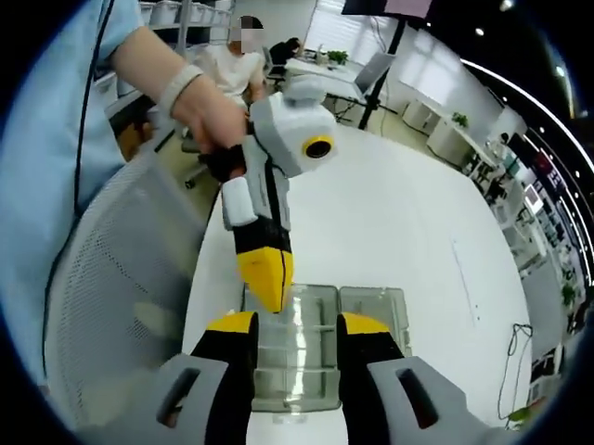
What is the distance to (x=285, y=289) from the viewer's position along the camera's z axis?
14.4 centimetres

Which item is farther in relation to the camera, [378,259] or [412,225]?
[412,225]

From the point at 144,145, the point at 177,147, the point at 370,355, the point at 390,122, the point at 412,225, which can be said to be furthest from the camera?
the point at 390,122

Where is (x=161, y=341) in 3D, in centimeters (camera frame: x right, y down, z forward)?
(-20.5, 17.2, 20.3)

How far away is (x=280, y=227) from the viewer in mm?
164

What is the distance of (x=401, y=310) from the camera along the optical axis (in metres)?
0.248

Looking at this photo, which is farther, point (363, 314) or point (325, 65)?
point (325, 65)

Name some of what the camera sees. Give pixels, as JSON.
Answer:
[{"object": "clear divider", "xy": [300, 342]}]

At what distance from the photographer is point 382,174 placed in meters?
0.504

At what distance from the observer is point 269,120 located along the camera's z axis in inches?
5.12

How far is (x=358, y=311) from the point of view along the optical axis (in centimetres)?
23.9

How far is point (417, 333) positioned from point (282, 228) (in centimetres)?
29.6

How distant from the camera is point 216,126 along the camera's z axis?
0.464 feet

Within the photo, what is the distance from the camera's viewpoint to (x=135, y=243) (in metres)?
0.185

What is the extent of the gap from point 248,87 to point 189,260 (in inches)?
50.52

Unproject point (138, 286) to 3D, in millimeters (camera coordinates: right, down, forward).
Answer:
(-212, 79, 189)

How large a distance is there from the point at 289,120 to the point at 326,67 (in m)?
2.964

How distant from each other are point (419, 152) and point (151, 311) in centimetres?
102.0
